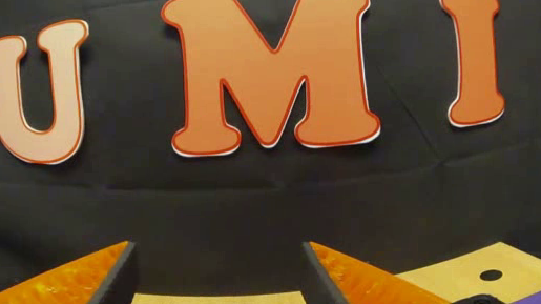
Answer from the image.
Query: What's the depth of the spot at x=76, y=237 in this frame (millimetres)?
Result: Looks like 677 mm.
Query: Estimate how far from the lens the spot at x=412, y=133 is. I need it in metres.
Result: Roughly 0.628 m.
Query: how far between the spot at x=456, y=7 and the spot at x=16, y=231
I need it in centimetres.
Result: That's roughly 120.3 cm.
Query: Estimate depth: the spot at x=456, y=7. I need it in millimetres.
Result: Roughly 575 mm.
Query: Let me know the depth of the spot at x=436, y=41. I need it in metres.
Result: Around 0.590 m.
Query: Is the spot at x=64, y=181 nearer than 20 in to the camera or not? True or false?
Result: False
